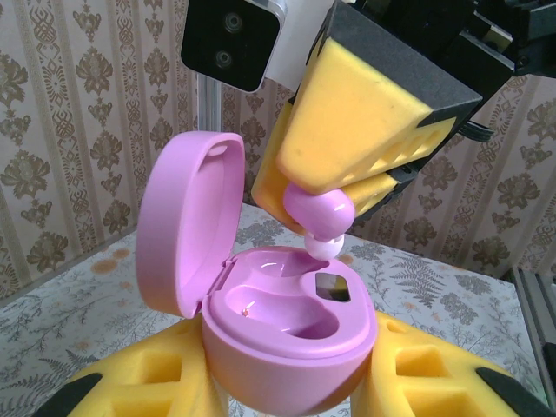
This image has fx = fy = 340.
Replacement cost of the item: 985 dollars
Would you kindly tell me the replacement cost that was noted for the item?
The replacement cost noted is 985 dollars.
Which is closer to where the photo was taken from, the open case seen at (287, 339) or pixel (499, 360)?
the open case seen at (287, 339)
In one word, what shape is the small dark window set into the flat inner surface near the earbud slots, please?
Square
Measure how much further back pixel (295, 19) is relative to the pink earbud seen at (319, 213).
about 6.8 cm
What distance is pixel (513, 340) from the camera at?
about 50.3 cm
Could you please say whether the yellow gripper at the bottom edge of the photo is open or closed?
It is closed around the object it is holding.
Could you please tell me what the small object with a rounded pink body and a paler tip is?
It appears to be a wireless earbud.
